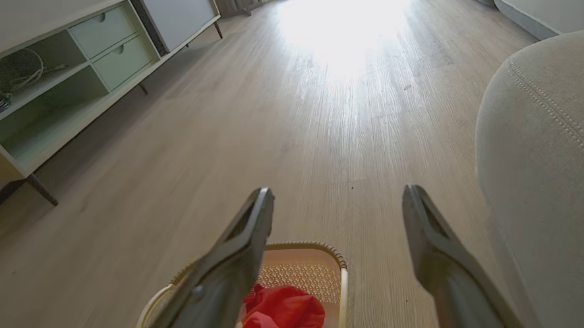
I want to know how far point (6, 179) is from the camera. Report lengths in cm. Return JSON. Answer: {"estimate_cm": 115.0}
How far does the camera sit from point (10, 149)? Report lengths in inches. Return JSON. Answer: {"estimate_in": 52.0}
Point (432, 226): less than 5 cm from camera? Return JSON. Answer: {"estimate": false}
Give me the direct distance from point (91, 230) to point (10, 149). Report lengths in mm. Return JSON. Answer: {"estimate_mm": 569}
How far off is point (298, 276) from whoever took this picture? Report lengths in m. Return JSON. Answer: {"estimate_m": 0.526}
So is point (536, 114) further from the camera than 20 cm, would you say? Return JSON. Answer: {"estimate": true}
